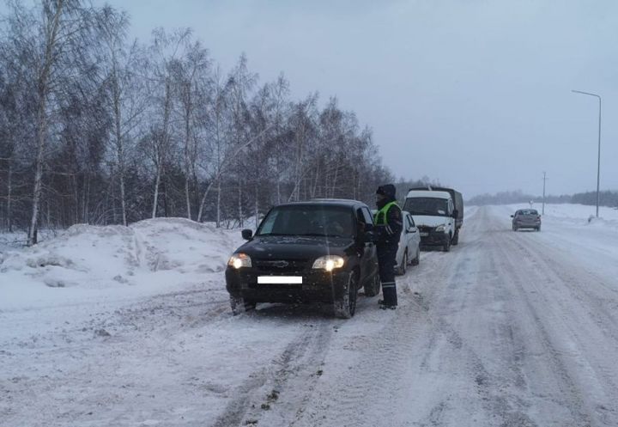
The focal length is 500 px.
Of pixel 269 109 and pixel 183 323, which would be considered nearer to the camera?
pixel 183 323

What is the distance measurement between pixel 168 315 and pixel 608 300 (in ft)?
23.7

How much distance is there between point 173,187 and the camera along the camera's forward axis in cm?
3008

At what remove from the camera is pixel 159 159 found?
84.8 feet

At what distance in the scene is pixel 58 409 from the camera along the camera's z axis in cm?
371

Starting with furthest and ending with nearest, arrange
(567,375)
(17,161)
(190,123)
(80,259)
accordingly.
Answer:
(190,123), (17,161), (80,259), (567,375)

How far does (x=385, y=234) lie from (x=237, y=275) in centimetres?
240

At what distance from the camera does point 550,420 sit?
3703 millimetres

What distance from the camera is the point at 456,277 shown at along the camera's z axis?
11.5 meters

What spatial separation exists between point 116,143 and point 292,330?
19.8m

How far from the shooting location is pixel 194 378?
4.45 meters

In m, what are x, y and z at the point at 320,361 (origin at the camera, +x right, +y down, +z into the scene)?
(0.12, 1.49, 5.06)

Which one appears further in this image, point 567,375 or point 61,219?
point 61,219

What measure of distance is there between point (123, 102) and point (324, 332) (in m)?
20.4

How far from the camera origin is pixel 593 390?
4309mm

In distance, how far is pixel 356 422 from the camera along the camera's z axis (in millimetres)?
3631

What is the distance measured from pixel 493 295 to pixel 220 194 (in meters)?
23.4

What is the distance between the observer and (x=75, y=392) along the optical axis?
4059 mm

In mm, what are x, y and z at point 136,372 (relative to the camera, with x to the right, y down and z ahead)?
(-1568, 1447, 4574)

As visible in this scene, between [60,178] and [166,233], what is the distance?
11.8 m

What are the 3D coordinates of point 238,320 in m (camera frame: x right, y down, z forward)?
(-0.96, 1.45, 6.83)

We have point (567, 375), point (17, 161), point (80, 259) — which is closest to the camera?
point (567, 375)

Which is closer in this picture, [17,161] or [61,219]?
[17,161]
